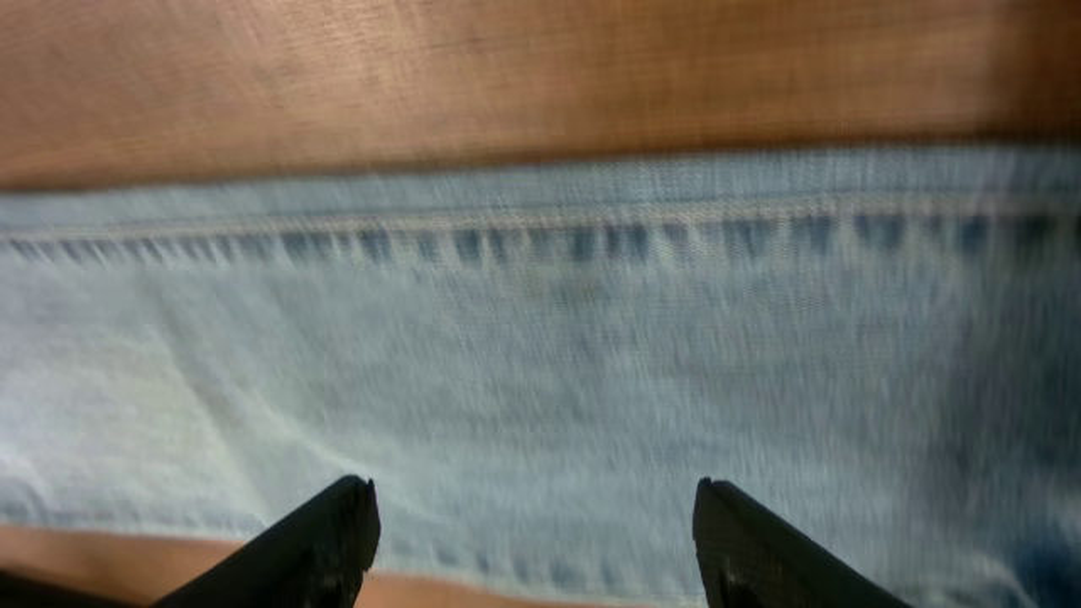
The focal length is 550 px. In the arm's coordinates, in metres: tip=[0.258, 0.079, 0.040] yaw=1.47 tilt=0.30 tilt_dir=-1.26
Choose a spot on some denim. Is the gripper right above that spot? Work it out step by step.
Denim: at (531, 340)
Spot straight below the gripper: (592, 338)
Gap right in the image ~ -0.016 m
Gap up in the image ~ -0.005 m
Image right, in the arm's axes = (cos(yaw), sin(yaw)) = (cos(1.47), sin(1.47)) = (0.101, 0.995)
Image up, in the arm's axes = (-sin(yaw), cos(yaw)) = (-0.995, 0.101)
Move = gap right * image right + gap up * image up = -0.016 * (0.101, 0.995) + (-0.005) * (-0.995, 0.101) = (0.003, -0.016) m
New position = tip + move = (0.258, 0.079) + (0.003, -0.016) = (0.261, 0.063) m
Length of the move = sqrt(0.003**2 + (-0.016)**2) = 0.016 m
Lined up (within 0.02 m)? 0.016 < 0.02, so yes
